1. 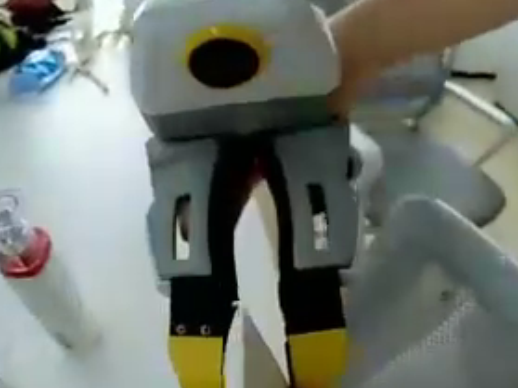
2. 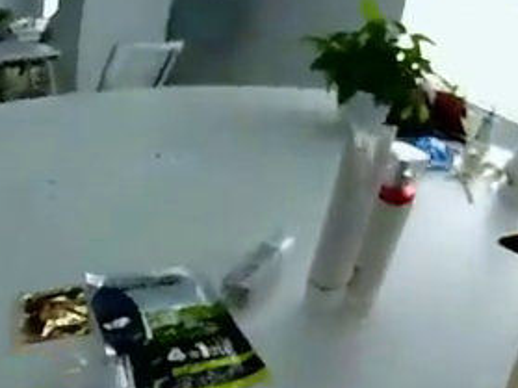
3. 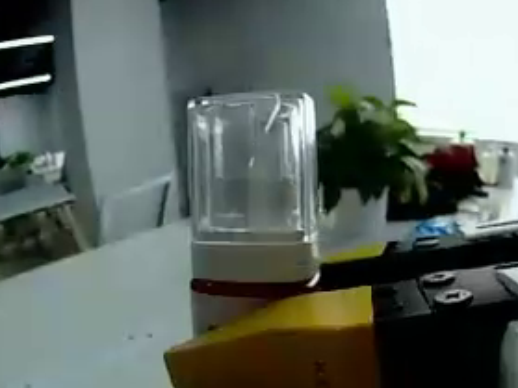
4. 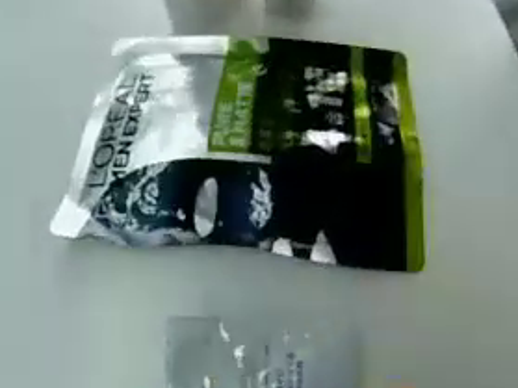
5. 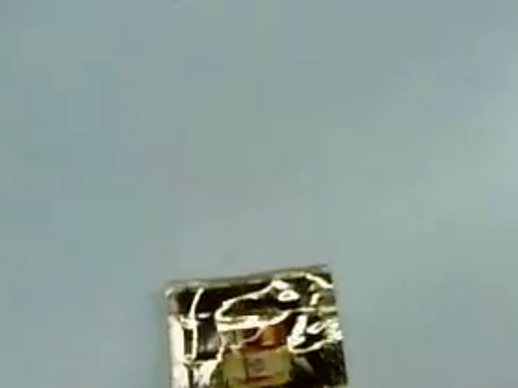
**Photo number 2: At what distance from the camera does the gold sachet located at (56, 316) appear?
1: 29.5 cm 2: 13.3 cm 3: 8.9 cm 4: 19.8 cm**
1

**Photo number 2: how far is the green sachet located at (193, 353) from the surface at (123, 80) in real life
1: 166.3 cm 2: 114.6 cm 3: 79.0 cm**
2

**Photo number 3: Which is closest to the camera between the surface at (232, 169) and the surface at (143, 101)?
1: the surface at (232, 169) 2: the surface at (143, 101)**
1

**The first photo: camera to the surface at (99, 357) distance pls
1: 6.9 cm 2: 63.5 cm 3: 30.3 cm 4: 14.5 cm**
3

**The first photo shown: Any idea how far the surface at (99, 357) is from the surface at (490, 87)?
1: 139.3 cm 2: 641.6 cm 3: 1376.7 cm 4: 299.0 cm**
4

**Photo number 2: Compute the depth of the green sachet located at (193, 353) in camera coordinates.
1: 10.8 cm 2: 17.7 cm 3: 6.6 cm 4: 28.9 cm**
4

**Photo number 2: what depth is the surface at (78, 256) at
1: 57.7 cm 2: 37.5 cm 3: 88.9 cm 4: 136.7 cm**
2

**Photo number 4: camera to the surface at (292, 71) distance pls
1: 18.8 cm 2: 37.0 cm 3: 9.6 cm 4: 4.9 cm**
1

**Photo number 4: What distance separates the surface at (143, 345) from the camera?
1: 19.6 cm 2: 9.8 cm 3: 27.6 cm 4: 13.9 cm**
4

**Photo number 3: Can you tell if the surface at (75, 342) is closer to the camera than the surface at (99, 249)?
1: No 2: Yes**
2

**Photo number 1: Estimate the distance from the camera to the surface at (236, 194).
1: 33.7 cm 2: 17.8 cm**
2

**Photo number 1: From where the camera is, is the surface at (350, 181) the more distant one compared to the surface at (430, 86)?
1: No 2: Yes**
1

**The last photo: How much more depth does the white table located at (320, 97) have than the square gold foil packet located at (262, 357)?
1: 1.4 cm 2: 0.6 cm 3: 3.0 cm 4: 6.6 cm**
4

